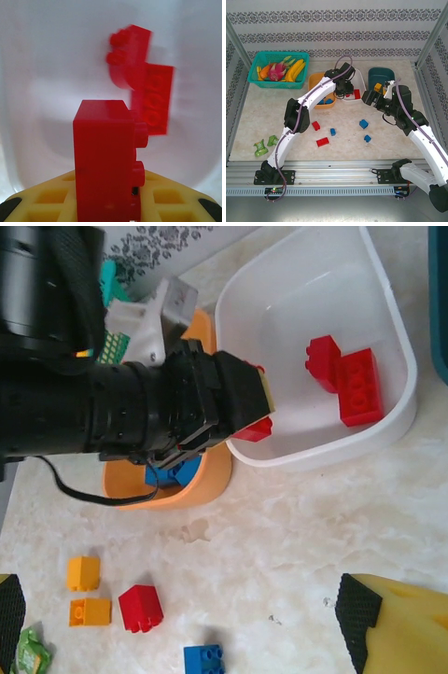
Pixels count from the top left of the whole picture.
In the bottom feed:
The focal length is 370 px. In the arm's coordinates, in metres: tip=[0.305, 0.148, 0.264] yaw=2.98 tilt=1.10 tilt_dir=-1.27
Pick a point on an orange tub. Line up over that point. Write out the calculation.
Orange tub: pixel (212, 479)
Going straight down, the gripper lands at: (412, 621)
Error right in the image ≈ -0.136 m
Error up in the image ≈ 0.135 m
Image right, in the arm's axes = (cos(yaw), sin(yaw)) = (cos(2.98), sin(2.98)) = (-0.987, 0.161)
Image up, in the arm's axes = (-sin(yaw), cos(yaw)) = (-0.161, -0.987)
Move = error right · image right + error up · image up = -0.136 · (-0.987, 0.161) + 0.135 · (-0.161, -0.987) = (0.112, -0.155) m
Target = tip + move = (0.305, 0.148) + (0.112, -0.155) = (0.417, -0.007) m
Distance to move = √(0.112² + (-0.155)²) = 0.191 m
Already lined up (within 0.02 m)? 0.191 ≥ 0.02, so no
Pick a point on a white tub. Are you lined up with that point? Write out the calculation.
White tub: pixel (291, 310)
Going straight down, the gripper lands at: (412, 621)
Error right in the image ≈ -0.035 m
Error up in the image ≈ 0.328 m
Image right, in the arm's axes = (cos(yaw), sin(yaw)) = (cos(2.98), sin(2.98)) = (-0.987, 0.161)
Image up, in the arm's axes = (-sin(yaw), cos(yaw)) = (-0.161, -0.987)
Move = error right · image right + error up · image up = -0.035 · (-0.987, 0.161) + 0.328 · (-0.161, -0.987) = (-0.018, -0.329) m
Target = tip + move = (0.305, 0.148) + (-0.018, -0.329) = (0.287, -0.181) m
Distance to move = √((-0.018)² + (-0.329)²) = 0.329 m
Lined up (within 0.02 m)? 0.329 ≥ 0.02, so no
